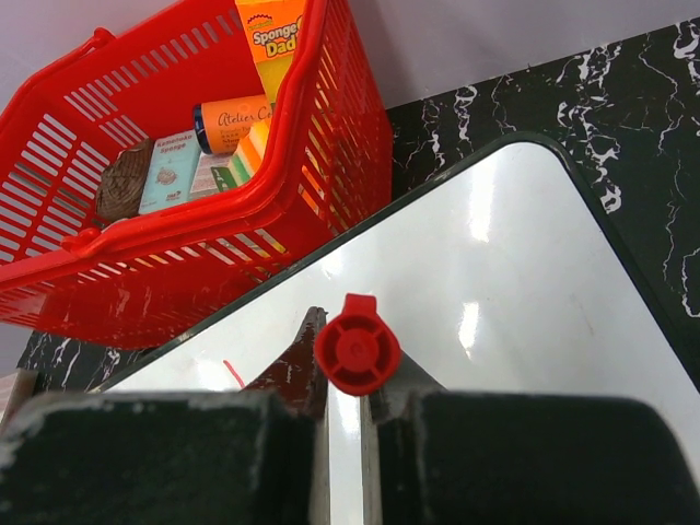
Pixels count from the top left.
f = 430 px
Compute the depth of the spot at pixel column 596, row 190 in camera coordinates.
The spot at pixel column 596, row 190 sits about 39.1 centimetres away.
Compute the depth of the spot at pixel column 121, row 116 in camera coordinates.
The spot at pixel column 121, row 116 sits about 55.8 centimetres away.
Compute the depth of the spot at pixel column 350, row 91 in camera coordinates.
The spot at pixel column 350, row 91 sits about 36.9 centimetres away.
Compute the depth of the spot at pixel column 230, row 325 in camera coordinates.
The spot at pixel column 230, row 325 sits about 23.1 centimetres away.
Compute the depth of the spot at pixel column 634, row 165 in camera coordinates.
The spot at pixel column 634, row 165 sits about 38.6 centimetres away.
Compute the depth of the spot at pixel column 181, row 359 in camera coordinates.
The spot at pixel column 181, row 359 sits about 23.7 centimetres away.
